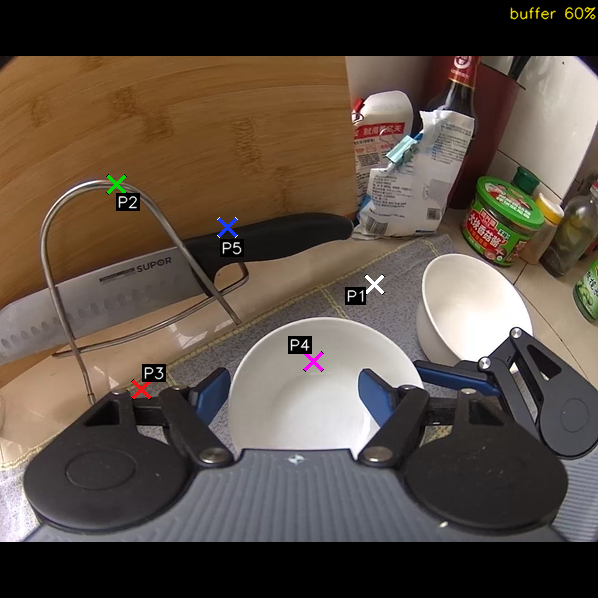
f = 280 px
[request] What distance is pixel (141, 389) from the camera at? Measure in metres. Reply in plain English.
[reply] The estimated depth of pixel (141, 389) from the camera is 0.183 metres.
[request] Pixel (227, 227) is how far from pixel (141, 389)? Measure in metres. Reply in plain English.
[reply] Taking depth into account, pixel (141, 389) and pixel (227, 227) are 0.137 metres apart.
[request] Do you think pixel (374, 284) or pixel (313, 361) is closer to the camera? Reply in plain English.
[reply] Of pixel (374, 284) and pixel (313, 361), the shallower in depth is pixel (313, 361).
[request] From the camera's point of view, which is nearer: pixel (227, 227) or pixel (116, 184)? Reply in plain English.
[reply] Looking at pixel (227, 227) and pixel (116, 184), what sits nearer the lens is pixel (116, 184).
